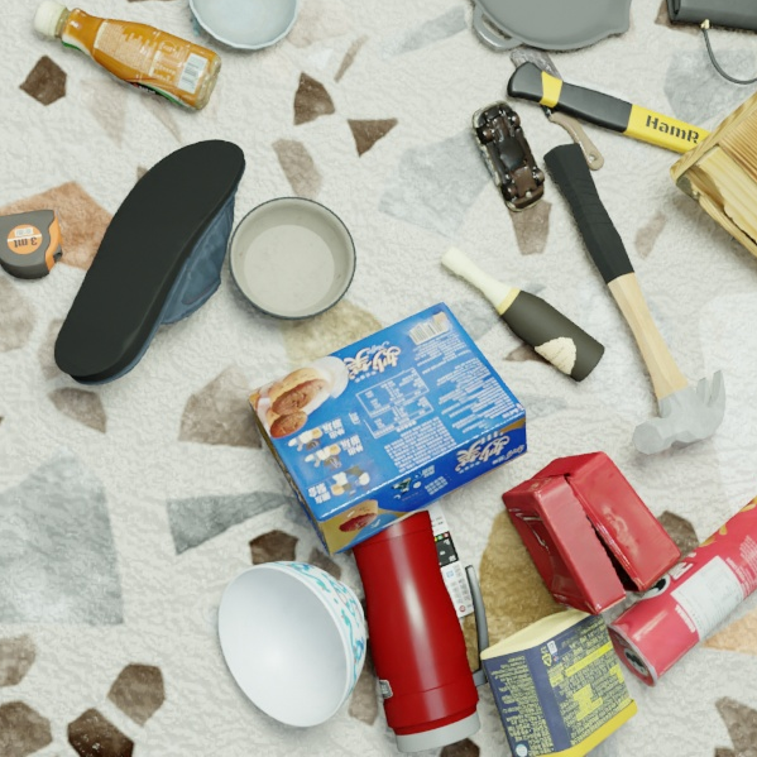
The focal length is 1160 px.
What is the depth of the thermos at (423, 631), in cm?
104.6
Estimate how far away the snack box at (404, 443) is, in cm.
104.6
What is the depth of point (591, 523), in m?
1.02
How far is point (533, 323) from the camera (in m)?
1.12
